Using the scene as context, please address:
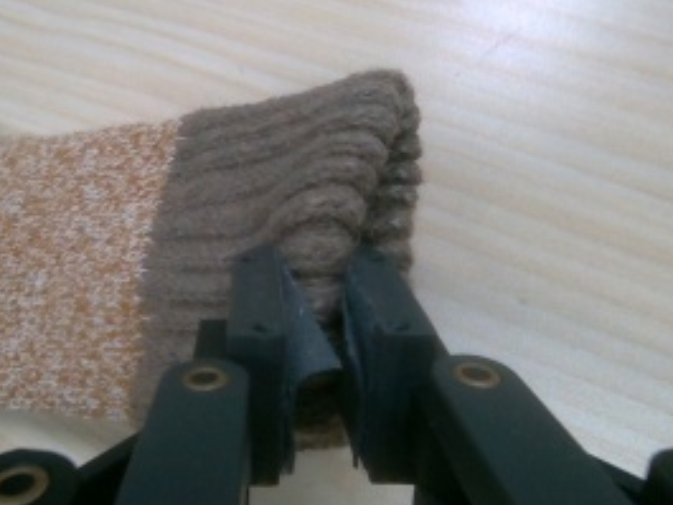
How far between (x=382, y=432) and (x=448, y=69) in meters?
0.146

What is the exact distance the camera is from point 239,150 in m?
0.137

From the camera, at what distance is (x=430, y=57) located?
0.642 ft

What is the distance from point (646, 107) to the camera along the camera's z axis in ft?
0.605

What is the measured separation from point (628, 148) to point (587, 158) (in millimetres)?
12

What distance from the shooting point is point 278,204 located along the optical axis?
0.116 metres

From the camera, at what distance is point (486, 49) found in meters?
0.196

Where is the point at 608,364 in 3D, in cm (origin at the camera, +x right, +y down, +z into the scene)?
(6.9, 2.9, 15.3)

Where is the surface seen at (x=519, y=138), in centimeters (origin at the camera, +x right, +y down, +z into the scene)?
(5.6, -3.6, 18.1)

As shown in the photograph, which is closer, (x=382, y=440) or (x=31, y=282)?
(x=382, y=440)

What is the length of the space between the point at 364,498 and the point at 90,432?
0.073 metres

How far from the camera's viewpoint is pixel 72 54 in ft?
0.671

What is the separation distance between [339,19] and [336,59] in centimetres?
2.0

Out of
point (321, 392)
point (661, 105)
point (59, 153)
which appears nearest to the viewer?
point (321, 392)

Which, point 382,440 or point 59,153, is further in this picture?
point 59,153

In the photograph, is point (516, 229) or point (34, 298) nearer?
point (34, 298)

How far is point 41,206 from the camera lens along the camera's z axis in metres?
0.149

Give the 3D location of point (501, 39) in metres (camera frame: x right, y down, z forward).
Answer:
(0.055, -0.073, 0.197)

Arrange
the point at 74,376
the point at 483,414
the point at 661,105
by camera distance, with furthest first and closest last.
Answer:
the point at 661,105 → the point at 74,376 → the point at 483,414

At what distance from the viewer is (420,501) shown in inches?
3.07

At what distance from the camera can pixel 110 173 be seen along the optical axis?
0.151 metres

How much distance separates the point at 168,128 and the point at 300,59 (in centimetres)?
6.5
